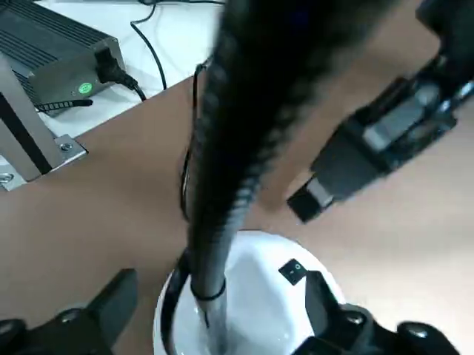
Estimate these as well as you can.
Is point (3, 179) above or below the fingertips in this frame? above
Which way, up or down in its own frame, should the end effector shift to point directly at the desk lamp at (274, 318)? down
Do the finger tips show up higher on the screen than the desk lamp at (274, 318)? yep
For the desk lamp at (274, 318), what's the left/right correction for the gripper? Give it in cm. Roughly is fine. right 3 cm
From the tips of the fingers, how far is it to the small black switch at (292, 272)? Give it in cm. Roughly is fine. roughly 8 cm
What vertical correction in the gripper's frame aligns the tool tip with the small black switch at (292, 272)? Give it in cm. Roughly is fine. down 3 cm
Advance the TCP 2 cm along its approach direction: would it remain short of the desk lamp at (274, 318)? yep
